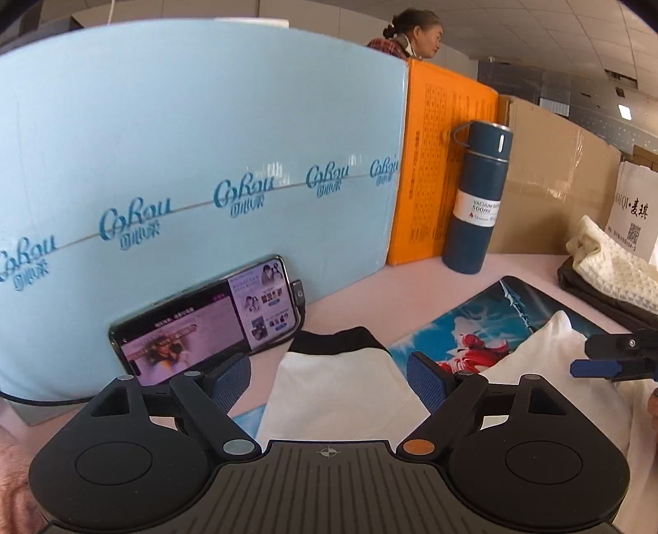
[request] Is the gap between the camera and the spot at pixel (x=496, y=346) smaller than 60cm? True or false?
[reply] True.
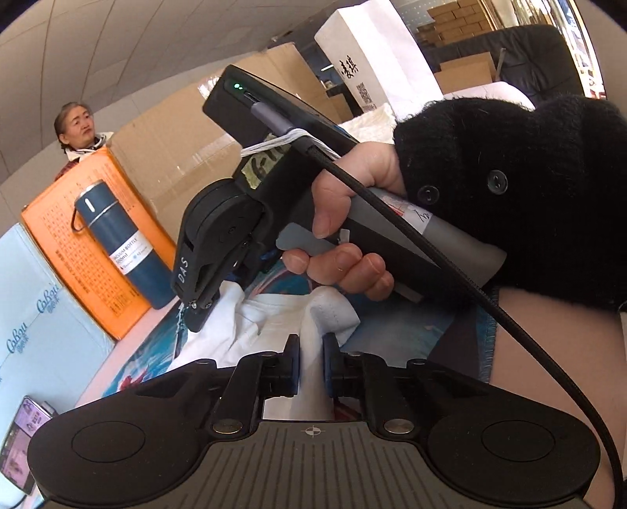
[request] Is the gap between the camera and the spot at pixel (x=421, y=208) smaller than 30cm? True or false?
[reply] True.
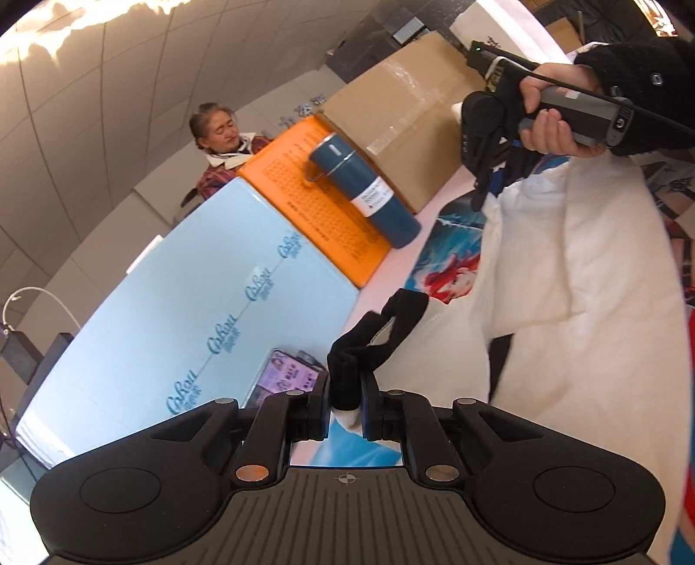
[request] Is the gap between the camera and the spot at pixel (x=155, y=119) smaller than 110cm? True or false?
[reply] False.
